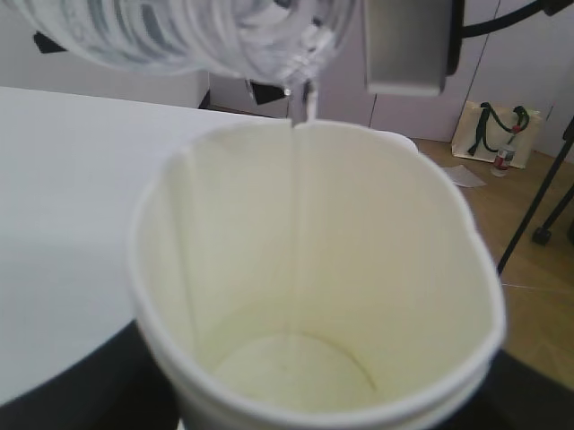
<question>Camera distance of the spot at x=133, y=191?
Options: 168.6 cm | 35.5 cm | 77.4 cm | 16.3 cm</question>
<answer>35.5 cm</answer>
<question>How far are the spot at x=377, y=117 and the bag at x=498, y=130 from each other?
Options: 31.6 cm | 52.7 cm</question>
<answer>52.7 cm</answer>
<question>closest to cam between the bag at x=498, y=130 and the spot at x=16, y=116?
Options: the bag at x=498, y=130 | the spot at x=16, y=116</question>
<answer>the spot at x=16, y=116</answer>
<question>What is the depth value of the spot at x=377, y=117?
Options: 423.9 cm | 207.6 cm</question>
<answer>207.6 cm</answer>
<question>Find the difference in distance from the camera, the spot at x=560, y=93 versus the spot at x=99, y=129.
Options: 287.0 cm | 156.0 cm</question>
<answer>156.0 cm</answer>
